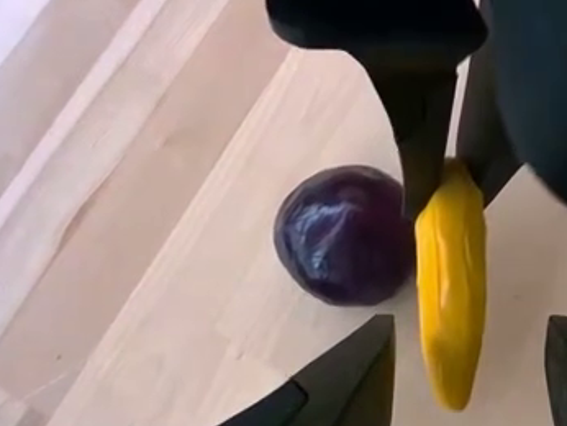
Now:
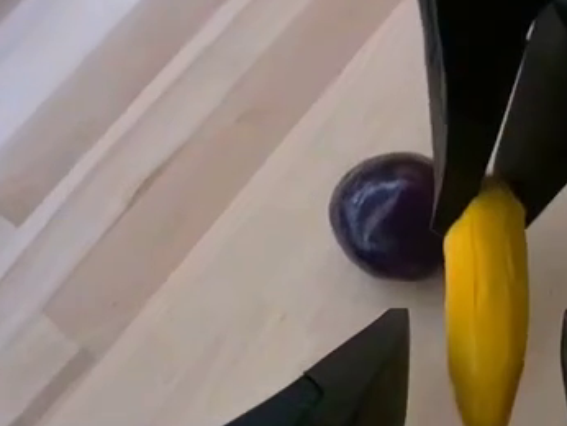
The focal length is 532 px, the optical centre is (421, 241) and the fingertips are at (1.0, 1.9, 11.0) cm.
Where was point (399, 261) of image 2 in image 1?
[353, 287]
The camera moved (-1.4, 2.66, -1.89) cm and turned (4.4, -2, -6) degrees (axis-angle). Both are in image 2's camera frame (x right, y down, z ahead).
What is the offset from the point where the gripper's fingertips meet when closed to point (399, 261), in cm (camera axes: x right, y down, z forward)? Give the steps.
In image 1: (353, 287)
Lens distortion: small
Corrected for the turn = (353, 287) rotated by (-4.4, 2, 6) degrees = (365, 322)
Shift in y = 322 - 261 = 61 px
Pixels from centre = 322 - 241 = 81 px
Depth = (focal length * move down - pixels from centre * move ahead) / shift = (532 * 2.66 - 81 * (-1.89)) / 61 = (1415.12 - (-153.09)) / 61 = 1568.21 / 61 = 25.7 cm
Right of the camera = (x - centre x) * depth / focal length = (399 - 421) * 25.7 / 532 = -1.1 cm
Down from the camera = (y - centre y) * depth / focal length = (261 - 241) * 25.7 / 532 = 1.0 cm
Offset = (right, down, depth) - fingertips = (-1.1, 1.0, 25.7) - (1.0, 1.9, 11.0) = (-2.1, -0.9, 14.7) cm
Between the fingers? no
